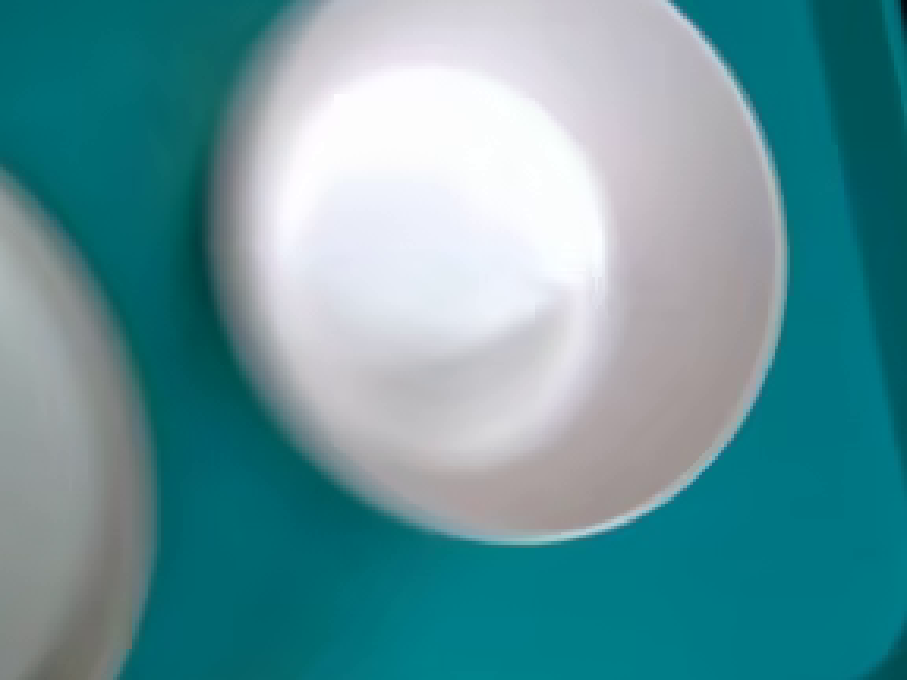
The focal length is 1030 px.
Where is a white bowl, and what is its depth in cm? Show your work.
Location: (505, 247)
Edges: (215, 236), (782, 236)
Apparent size = 782 − 215 = 567 px
Physical size ≈ 13.0 cm
Depth = focal length × physical size ÷ apparent size = 1030 × 13.0 ÷ 567 = 23.6 cm
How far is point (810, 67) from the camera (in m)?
0.262
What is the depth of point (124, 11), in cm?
22.8
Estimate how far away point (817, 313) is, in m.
0.270
